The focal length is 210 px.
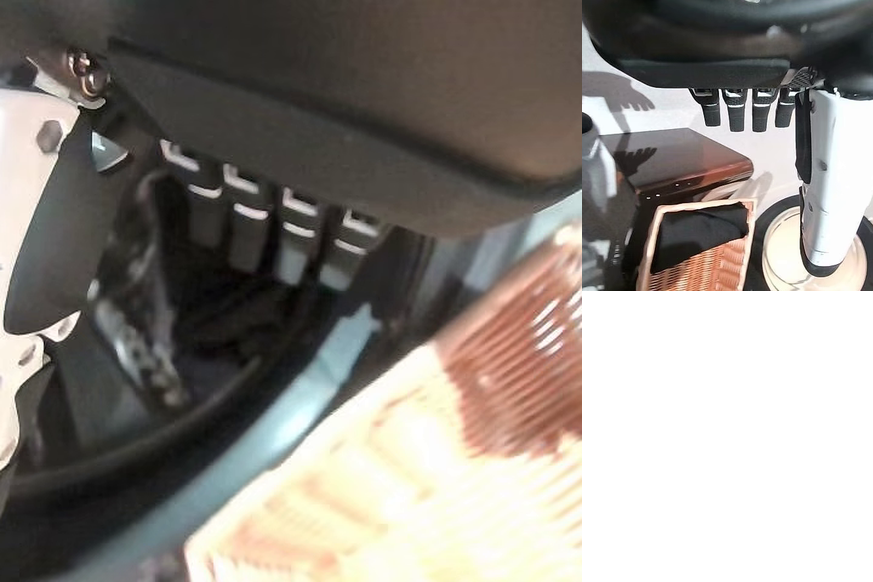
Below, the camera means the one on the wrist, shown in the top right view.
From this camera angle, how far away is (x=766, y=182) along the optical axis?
1077 mm

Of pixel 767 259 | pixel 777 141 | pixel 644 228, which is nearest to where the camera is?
pixel 644 228

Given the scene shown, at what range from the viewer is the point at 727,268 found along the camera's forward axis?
0.48 m

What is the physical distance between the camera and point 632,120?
2.187 ft

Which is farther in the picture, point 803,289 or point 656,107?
point 656,107

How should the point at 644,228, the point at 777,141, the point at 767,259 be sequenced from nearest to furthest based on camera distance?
1. the point at 644,228
2. the point at 767,259
3. the point at 777,141

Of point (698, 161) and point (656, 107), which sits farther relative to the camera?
point (656, 107)

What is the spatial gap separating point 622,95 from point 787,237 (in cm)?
64.2

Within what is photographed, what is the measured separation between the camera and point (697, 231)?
404mm

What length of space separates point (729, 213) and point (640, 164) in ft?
0.70

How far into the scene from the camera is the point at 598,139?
0.62 m

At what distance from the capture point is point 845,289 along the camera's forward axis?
45.4 cm

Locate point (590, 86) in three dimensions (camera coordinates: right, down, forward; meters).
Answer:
(-0.361, -0.157, 0.593)

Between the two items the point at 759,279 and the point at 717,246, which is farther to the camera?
the point at 759,279

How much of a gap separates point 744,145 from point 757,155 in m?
0.10

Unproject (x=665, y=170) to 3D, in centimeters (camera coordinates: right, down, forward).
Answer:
(-12.4, 4.9, 43.7)

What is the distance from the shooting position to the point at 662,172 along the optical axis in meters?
0.42

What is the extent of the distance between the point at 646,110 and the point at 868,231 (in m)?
0.74

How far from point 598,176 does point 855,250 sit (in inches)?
28.63

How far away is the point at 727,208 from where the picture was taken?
0.45 m

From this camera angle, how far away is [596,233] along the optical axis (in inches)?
25.37

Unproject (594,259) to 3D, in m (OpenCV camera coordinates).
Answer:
(-0.382, 0.330, 0.646)

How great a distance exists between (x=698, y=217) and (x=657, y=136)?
32.8 cm
